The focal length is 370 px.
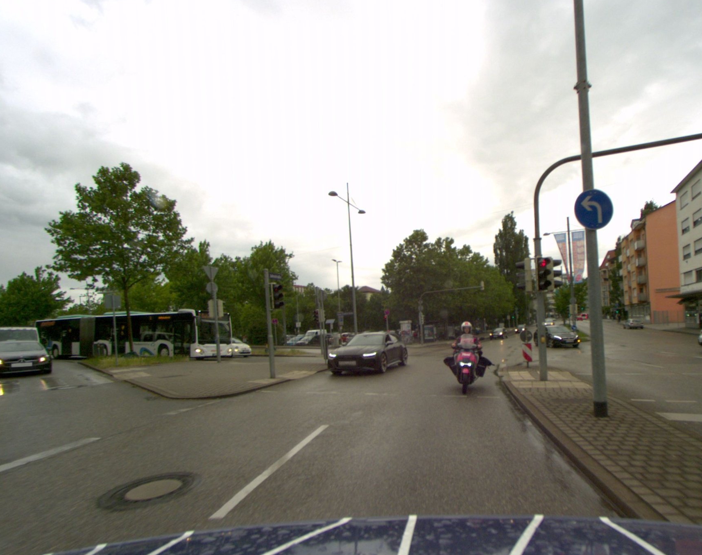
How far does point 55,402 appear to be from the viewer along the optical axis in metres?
10.6

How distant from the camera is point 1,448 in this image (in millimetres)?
6441

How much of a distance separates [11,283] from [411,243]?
46.1 meters

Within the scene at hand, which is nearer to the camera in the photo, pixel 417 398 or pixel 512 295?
pixel 417 398

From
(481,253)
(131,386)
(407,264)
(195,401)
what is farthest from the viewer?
(481,253)

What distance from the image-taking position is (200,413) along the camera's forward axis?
8.13 m

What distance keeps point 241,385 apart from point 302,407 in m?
3.98

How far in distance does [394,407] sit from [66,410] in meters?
7.45

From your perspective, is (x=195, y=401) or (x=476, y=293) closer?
(x=195, y=401)

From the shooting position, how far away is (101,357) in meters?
23.4

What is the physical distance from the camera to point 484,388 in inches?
362

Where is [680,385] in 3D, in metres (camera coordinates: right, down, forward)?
(8.10, 2.57, 7.65)

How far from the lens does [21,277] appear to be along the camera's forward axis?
57.9 m

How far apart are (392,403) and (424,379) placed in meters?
3.63

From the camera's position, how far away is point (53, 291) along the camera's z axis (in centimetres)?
5170

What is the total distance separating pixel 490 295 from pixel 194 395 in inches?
2050

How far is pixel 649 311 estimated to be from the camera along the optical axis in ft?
176

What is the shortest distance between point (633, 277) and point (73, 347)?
250 ft

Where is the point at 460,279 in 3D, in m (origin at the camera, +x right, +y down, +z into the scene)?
(14.79, 0.21, 47.90)

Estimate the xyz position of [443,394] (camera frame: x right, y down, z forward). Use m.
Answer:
(2.31, 2.86, 8.63)

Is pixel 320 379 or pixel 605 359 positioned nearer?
pixel 320 379

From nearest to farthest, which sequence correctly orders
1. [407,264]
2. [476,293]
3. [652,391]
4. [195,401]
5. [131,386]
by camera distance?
[652,391] < [195,401] < [131,386] < [407,264] < [476,293]

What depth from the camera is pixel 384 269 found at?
43.5 m
